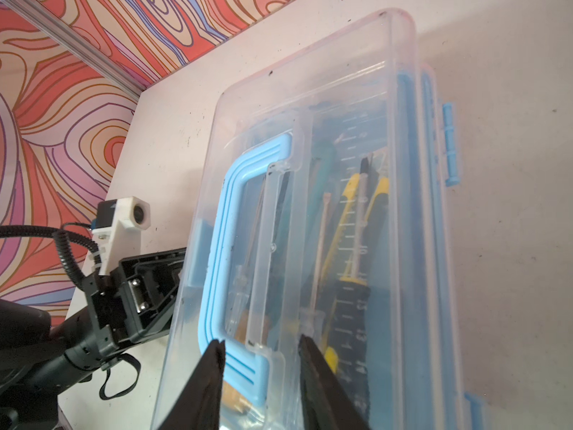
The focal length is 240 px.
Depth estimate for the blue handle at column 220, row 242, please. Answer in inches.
I'd say 5.8 in.
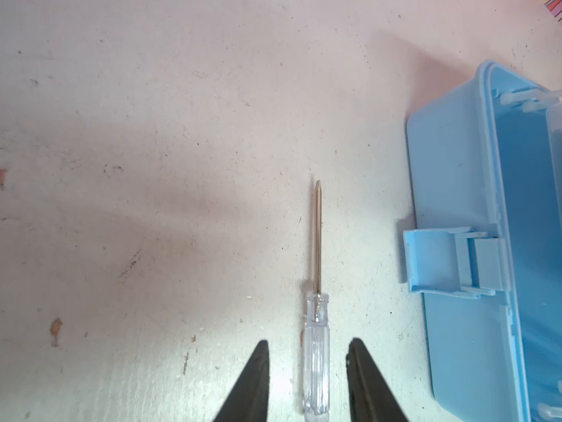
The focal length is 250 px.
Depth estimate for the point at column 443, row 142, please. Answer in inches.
I'd say 7.4 in.
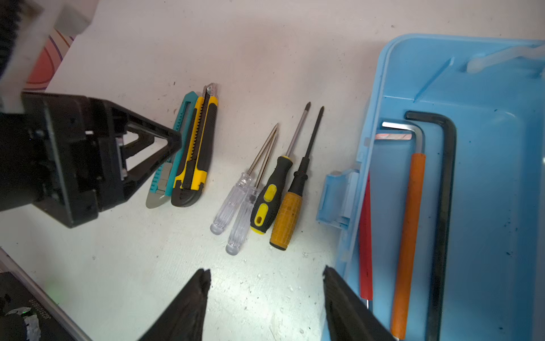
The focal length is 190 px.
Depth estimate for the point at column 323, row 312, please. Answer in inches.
I'd say 7.4 in.
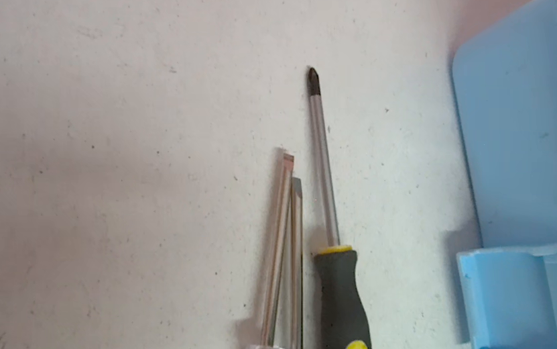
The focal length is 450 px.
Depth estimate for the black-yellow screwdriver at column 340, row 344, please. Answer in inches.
I'd say 6.7 in.
